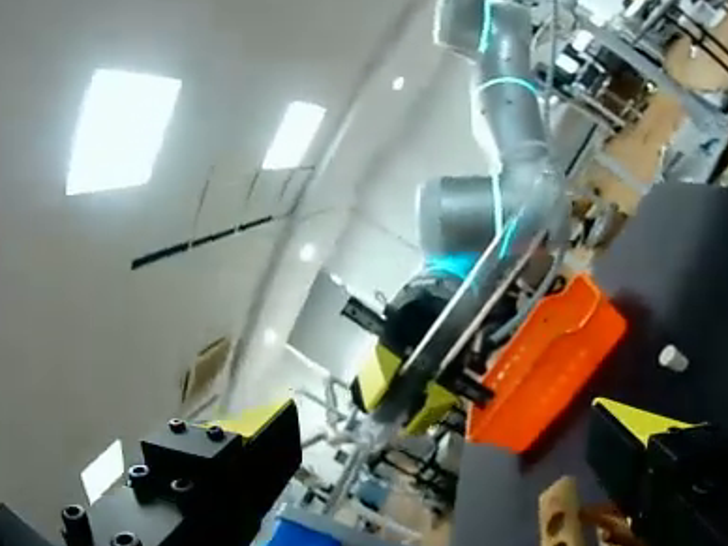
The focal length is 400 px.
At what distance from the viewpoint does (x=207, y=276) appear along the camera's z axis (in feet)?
10.898

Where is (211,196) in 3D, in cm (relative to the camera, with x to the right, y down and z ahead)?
(-112.8, -53.7, 271.7)

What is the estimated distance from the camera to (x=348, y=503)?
282.4 cm

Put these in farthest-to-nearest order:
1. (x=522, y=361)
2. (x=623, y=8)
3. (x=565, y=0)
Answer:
1. (x=623, y=8)
2. (x=565, y=0)
3. (x=522, y=361)

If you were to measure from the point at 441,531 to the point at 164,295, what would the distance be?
266.2 centimetres

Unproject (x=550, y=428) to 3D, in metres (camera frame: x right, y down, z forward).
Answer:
(0.258, 0.229, 0.496)

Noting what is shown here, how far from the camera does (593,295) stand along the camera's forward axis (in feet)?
1.807

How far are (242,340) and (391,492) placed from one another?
102.39 inches

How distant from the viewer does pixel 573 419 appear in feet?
1.488

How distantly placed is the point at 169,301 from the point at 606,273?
3073mm

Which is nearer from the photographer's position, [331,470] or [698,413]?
[698,413]

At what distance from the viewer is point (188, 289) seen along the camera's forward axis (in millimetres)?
3129

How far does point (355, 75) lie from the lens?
11.421ft

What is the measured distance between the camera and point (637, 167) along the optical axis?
275.3cm

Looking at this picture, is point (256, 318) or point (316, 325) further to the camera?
point (316, 325)

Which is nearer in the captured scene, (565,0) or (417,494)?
(565,0)

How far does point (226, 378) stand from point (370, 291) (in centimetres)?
241.8

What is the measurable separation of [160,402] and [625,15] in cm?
695.4

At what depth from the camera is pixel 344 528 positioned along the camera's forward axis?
35.3 centimetres

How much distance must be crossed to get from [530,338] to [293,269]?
4543mm

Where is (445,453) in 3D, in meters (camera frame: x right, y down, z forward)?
(0.514, 1.239, 2.493)

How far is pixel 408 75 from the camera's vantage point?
4322mm

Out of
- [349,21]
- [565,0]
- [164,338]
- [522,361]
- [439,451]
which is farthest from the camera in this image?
[164,338]
